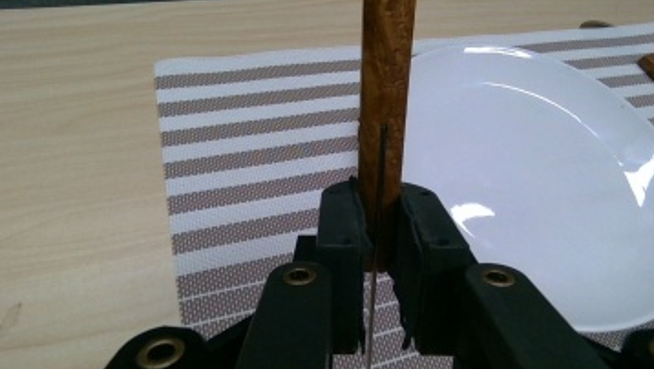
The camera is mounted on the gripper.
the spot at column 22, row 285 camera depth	18.2cm.
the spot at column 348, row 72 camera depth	27.9cm.
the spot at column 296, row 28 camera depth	29.9cm.
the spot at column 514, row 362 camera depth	5.3cm.
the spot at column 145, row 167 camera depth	22.2cm.
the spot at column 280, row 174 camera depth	22.7cm.
